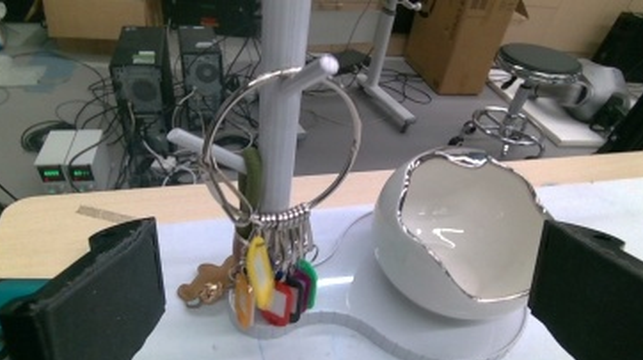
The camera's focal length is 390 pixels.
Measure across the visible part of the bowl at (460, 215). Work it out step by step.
True size ≈ 12.3 cm
Edge pixels: (435, 313), (476, 151)
Apparent size = √((476 - 435)² + (313 - 151)²) = 167 px
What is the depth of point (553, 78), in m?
1.416
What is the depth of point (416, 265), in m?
0.260
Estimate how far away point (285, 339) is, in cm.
29.1
